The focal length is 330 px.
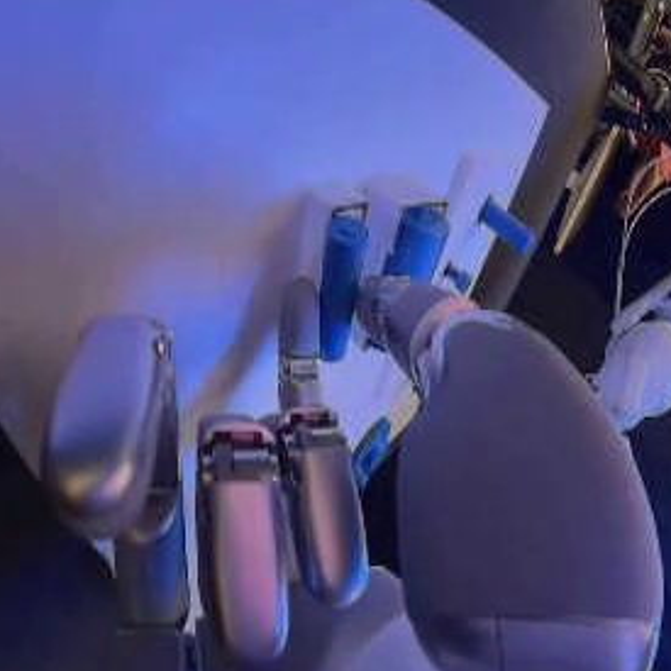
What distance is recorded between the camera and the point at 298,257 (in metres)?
0.131

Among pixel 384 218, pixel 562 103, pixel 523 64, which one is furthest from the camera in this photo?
pixel 562 103

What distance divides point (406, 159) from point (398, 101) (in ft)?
0.088

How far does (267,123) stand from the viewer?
0.301ft

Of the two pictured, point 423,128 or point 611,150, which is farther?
point 611,150

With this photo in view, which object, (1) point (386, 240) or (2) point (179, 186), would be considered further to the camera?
(1) point (386, 240)

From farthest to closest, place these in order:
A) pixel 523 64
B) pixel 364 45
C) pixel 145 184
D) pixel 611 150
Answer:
pixel 611 150 > pixel 523 64 > pixel 364 45 > pixel 145 184

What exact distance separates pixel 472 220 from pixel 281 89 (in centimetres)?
19.1

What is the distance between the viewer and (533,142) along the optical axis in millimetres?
267

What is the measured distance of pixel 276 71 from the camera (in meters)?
0.085

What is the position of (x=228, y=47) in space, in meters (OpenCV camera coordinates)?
(-0.028, -0.060, 0.072)

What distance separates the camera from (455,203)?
202 millimetres

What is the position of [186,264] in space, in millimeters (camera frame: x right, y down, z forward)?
(-46, -18, 96)

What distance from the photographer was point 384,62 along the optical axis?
108 mm

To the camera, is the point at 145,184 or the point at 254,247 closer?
the point at 145,184

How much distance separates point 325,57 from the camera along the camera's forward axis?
93mm

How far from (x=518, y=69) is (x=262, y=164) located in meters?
0.195

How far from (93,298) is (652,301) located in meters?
0.498

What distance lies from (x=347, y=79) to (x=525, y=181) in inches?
11.79

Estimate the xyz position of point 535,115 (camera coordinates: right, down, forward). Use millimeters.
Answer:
(173, -163, 239)

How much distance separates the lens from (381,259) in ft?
0.466

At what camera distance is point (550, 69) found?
0.216 metres

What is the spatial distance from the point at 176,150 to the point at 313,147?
0.048 m
